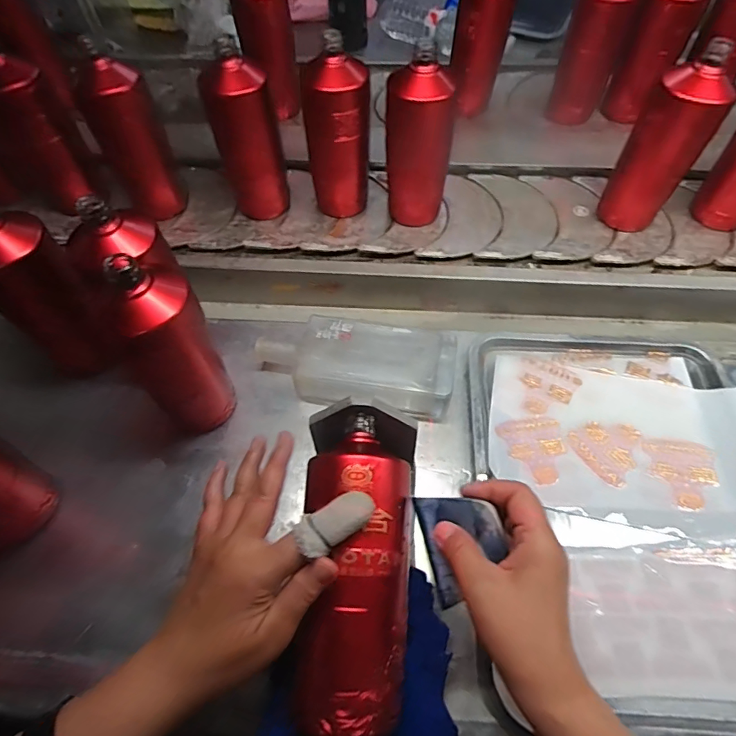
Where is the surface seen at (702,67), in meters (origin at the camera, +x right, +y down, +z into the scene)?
(0.352, -0.317, 0.493)

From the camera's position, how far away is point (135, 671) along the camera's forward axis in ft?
0.966

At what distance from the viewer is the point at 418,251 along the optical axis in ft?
2.035

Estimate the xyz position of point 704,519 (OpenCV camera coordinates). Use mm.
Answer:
(321, 144, 447)

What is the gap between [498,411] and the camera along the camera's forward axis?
513 mm

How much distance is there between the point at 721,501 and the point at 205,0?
1240 millimetres

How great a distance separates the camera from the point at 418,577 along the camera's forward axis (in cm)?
39.5

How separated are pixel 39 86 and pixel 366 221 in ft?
1.443

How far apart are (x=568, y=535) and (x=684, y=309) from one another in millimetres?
362

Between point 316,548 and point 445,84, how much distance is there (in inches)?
19.23

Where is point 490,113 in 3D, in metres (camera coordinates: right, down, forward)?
(0.212, -0.440, 0.810)

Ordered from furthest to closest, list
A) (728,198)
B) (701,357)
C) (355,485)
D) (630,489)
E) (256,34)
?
(256,34) > (728,198) > (701,357) > (630,489) > (355,485)

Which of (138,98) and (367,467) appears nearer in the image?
(367,467)

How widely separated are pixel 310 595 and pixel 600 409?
374 millimetres

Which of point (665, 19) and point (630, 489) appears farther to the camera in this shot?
point (665, 19)

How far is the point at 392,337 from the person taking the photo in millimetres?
525

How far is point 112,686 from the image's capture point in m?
0.291

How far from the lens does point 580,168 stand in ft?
2.313

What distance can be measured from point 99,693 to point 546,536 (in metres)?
0.295

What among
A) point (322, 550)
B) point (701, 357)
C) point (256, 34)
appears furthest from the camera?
point (256, 34)

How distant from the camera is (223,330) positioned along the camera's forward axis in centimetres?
59.7

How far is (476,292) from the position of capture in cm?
61.3

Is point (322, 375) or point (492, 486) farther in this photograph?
point (322, 375)
